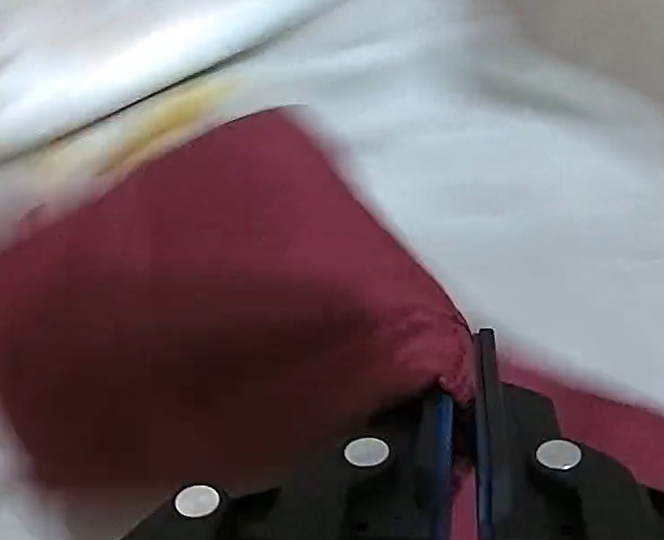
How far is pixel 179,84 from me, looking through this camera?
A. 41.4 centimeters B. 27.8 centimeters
B
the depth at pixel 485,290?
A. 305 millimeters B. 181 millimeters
A
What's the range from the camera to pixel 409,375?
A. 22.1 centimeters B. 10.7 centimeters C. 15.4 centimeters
B
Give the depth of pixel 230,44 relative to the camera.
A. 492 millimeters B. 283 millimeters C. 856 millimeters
B
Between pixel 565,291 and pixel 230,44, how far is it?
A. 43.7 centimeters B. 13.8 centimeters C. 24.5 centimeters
C
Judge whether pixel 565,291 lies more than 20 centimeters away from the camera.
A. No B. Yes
B
